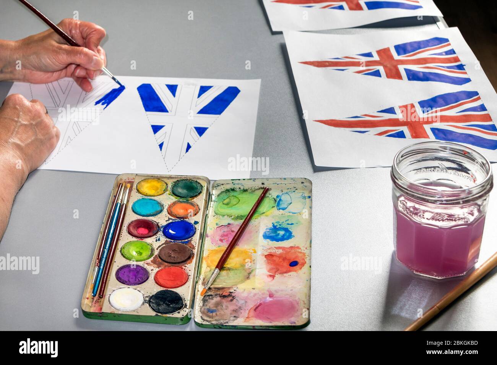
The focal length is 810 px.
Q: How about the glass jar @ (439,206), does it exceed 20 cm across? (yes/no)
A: No
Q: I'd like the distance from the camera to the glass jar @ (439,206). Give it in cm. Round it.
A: About 72 cm
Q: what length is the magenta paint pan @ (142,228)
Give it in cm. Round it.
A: About 3 cm
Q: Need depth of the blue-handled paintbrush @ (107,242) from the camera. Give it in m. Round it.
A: About 0.80 m
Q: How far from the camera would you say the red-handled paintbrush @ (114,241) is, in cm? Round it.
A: About 80 cm
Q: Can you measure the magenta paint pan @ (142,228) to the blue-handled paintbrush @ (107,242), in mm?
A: About 38 mm
